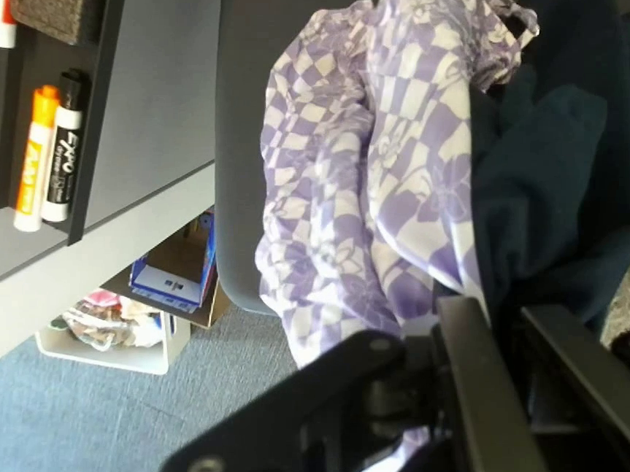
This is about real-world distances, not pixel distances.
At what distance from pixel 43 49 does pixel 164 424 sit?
1.59 meters

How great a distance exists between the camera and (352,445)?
113 millimetres

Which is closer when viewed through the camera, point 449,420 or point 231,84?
point 449,420

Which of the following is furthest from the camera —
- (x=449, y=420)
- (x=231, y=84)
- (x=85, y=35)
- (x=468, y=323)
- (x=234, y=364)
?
(x=234, y=364)

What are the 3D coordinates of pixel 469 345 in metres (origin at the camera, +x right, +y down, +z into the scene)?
(0.032, 0.023, 0.109)

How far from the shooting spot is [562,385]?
10.3 centimetres

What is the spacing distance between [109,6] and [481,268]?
0.33 metres

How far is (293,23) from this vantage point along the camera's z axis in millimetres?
502

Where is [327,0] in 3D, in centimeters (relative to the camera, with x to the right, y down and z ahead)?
(1.2, -21.3, 48.5)

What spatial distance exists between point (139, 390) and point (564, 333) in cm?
181.4

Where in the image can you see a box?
[104,332]

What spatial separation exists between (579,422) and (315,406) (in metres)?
0.05

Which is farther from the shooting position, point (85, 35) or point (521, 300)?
point (85, 35)

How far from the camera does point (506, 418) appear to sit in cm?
8.4

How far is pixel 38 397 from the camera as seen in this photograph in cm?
190.5

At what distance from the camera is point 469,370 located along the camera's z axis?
99 millimetres

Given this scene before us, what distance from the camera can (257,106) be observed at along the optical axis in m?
0.54

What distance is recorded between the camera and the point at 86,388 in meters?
1.82
